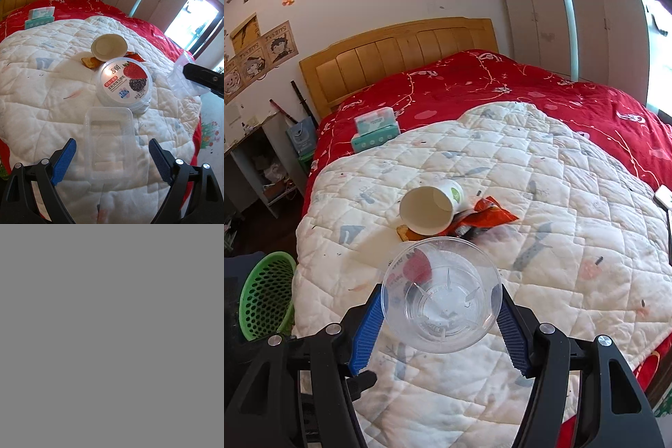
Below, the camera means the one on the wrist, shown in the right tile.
true distance the point at [393, 147] to the white quilt at [559, 193] (meters) ... 0.414
the green basket at [266, 297]–the point at [284, 327] distance (meters) ... 0.255
the white quilt at [559, 193] or the point at [307, 113] in front ... white quilt at [559, 193]
nearer to lens (the point at [299, 137] / the green basket at [266, 297]) ... green basket at [266, 297]
the point at [604, 235] z-depth (meters) ... 0.231
distance camera to the point at [395, 94] (meters) ... 1.111
the point at [393, 147] vs the point at [284, 327] closest ... point at [284, 327]
